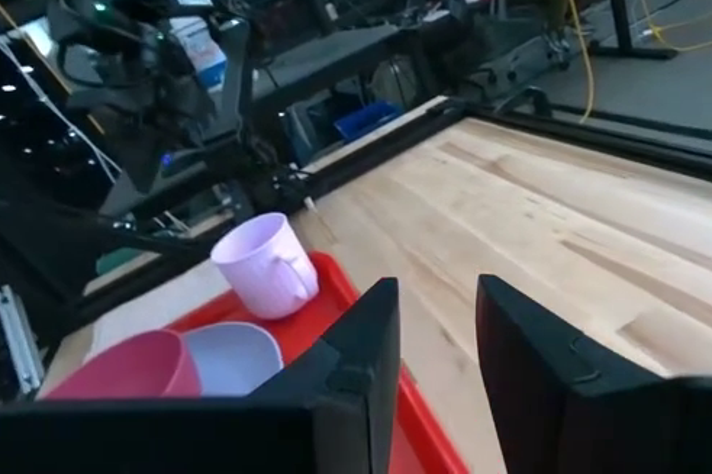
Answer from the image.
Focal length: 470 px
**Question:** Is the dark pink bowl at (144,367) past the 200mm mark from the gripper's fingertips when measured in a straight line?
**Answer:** yes

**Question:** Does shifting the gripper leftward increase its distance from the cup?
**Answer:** no

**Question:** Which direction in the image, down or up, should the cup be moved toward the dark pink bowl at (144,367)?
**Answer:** down

